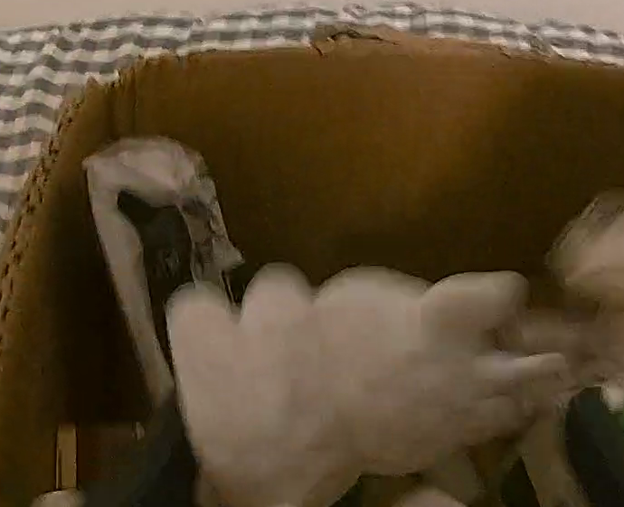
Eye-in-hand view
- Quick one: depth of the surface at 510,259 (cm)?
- 26.9cm
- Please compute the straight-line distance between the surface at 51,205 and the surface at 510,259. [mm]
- 216mm
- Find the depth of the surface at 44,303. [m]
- 0.132m
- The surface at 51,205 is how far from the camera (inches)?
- 5.5in
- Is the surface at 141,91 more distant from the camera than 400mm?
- Nope
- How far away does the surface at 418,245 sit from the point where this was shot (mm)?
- 262mm
